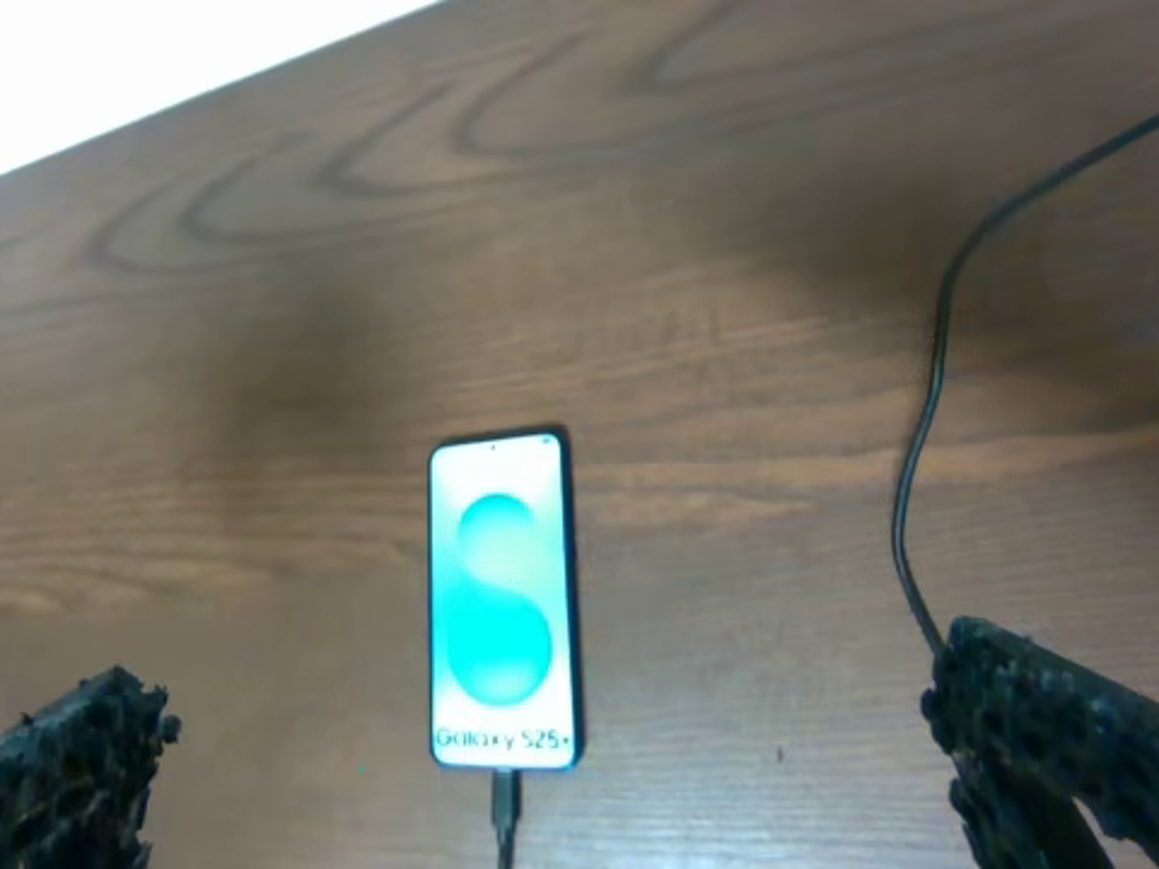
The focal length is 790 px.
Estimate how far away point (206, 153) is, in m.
0.542
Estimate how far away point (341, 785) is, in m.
0.396
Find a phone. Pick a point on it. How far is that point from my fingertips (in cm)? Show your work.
Where the fingertips would meet: pixel (510, 718), depth ≈ 9.5 cm
Phone: pixel (505, 677), depth ≈ 37.1 cm
Ahead = object depth - fingertip depth = 37.1 - 9.5 = 27.6 cm
Right of the fingertips ≈ -0.3 cm
Down from the fingertips ≈ 8.2 cm
Straight-line distance = √(ahead² + right² + down²) = √(27.6² + (-0.3)² + 8.2²) = 28.8 cm
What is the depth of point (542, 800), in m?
0.359
